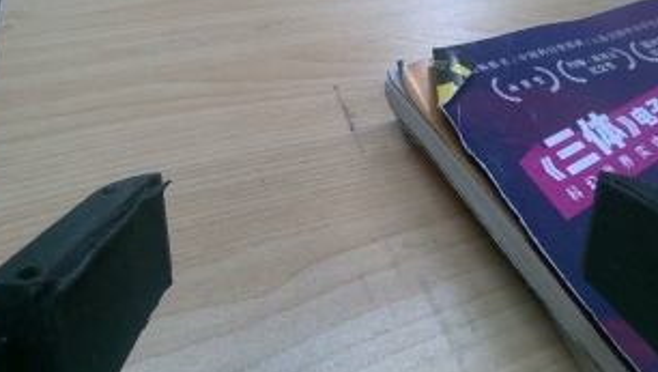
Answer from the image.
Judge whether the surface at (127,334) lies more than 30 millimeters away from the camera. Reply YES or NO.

YES

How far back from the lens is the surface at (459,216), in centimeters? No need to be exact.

17 centimeters

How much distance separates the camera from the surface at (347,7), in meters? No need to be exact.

0.25 meters

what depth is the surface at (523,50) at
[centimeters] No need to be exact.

19 centimeters

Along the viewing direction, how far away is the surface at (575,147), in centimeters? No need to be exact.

16 centimeters

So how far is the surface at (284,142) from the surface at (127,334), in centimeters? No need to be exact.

12 centimeters

